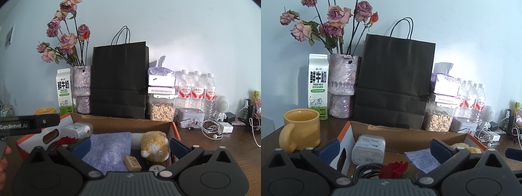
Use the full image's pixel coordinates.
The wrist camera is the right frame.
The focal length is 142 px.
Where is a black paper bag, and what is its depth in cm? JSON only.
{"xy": [394, 81], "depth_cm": 49.1}
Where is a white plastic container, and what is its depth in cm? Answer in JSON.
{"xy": [368, 149], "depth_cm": 26.4}
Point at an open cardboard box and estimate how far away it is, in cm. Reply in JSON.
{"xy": [405, 134], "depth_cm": 34.1}
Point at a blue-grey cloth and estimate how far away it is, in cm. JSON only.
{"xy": [422, 159], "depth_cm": 24.7}
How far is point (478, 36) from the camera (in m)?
0.523
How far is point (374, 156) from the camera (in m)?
0.259
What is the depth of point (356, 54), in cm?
53.8
